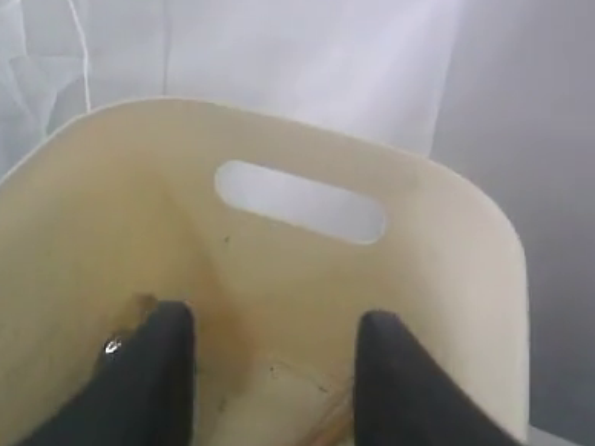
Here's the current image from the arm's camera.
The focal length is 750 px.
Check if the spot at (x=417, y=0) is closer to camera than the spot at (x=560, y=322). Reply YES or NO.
YES
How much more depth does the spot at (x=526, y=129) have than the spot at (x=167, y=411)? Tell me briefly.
Roughly 26.5 centimetres.
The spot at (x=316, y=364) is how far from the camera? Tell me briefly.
Close to 36.3 centimetres.
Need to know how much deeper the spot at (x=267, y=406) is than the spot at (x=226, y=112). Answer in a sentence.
The spot at (x=267, y=406) sits 6.1 centimetres further back.
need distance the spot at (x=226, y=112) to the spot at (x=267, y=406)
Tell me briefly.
14.0 centimetres
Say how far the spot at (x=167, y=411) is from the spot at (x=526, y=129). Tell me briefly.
Just about 30.1 centimetres.
